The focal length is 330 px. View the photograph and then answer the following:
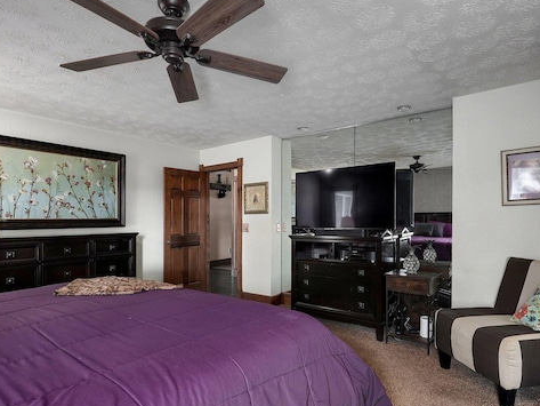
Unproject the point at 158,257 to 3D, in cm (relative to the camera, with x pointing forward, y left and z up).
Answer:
(488, 169, -83)

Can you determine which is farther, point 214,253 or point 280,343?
point 214,253

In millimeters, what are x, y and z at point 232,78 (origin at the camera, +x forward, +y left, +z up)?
(2792, 319, 1043)

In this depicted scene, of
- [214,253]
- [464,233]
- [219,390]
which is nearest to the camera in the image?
[219,390]

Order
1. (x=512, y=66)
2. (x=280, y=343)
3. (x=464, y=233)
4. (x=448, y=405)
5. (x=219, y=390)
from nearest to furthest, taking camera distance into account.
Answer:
1. (x=219, y=390)
2. (x=280, y=343)
3. (x=448, y=405)
4. (x=512, y=66)
5. (x=464, y=233)

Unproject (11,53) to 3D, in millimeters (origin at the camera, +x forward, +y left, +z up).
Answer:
(2378, 1853, 1069)

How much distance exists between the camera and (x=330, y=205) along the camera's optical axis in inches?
162

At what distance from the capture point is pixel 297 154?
4893 millimetres

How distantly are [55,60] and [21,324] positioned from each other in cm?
197

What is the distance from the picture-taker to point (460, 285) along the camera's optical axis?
3.17 meters

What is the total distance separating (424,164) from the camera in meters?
3.75

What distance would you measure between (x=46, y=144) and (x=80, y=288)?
2480 millimetres

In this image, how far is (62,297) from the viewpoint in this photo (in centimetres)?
201

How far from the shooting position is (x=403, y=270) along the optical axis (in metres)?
3.45

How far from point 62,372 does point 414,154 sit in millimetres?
3850

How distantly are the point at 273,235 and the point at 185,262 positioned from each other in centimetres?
149

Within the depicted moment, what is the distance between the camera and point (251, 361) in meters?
1.16

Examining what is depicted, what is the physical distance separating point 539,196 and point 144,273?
15.3 feet

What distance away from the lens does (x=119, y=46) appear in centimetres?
230

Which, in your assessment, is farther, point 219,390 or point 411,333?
point 411,333

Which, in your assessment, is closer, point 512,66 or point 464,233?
point 512,66

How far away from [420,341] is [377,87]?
240 centimetres

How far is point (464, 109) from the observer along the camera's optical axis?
10.5ft
